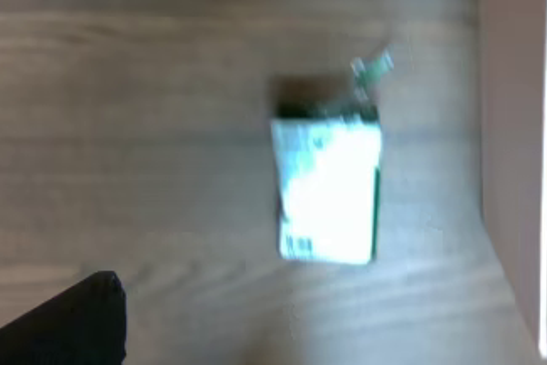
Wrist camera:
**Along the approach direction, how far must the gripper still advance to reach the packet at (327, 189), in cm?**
17.6

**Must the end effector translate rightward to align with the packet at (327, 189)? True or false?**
false

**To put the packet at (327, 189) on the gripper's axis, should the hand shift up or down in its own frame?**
down

